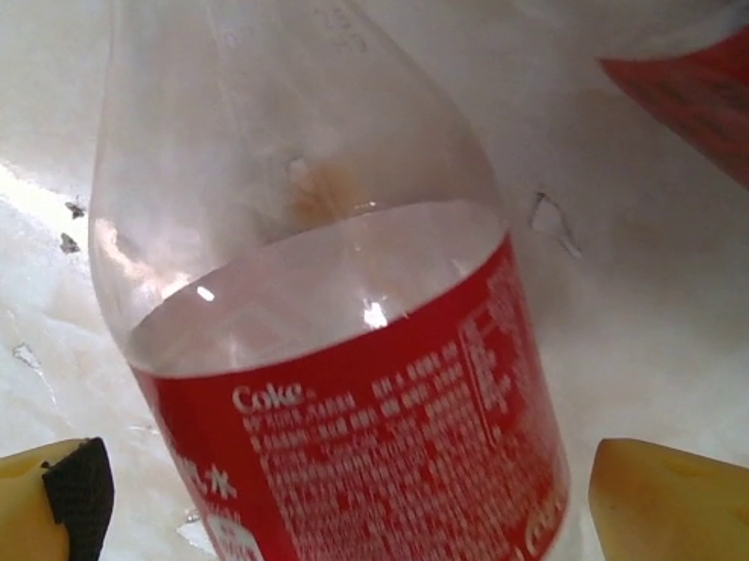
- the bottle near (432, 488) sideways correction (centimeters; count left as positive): -1.0
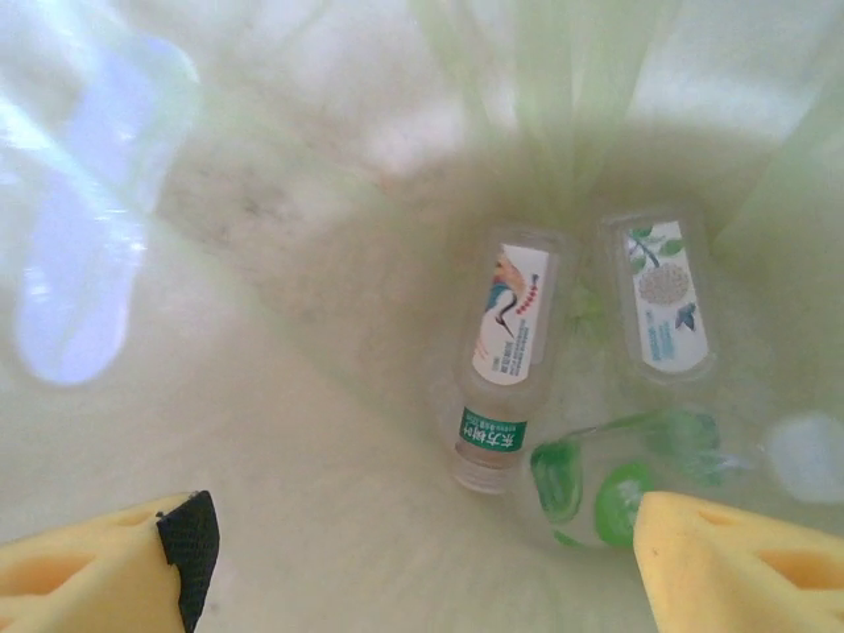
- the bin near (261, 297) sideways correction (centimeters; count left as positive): +5.8
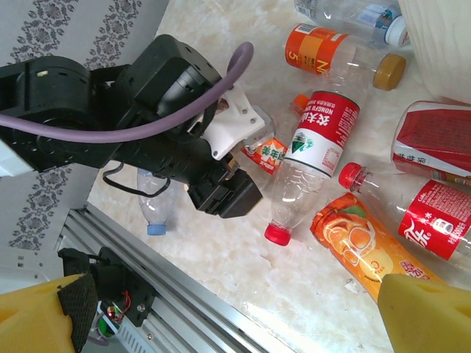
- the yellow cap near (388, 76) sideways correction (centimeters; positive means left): -17.4
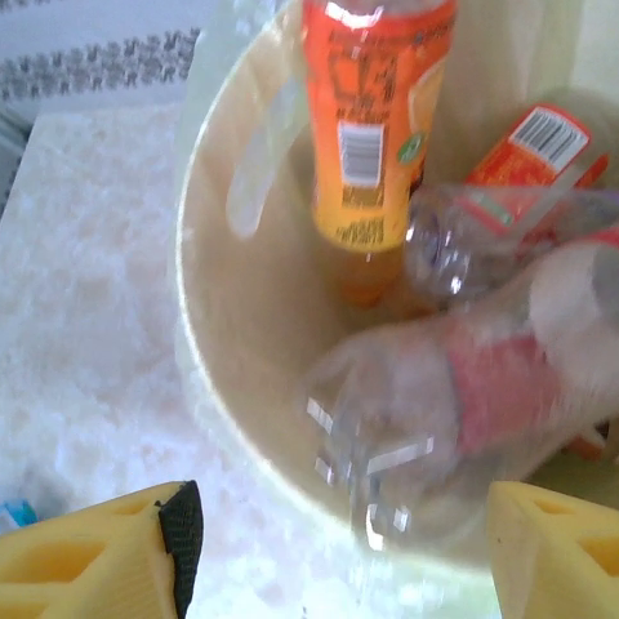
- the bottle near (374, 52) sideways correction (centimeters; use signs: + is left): -1.3
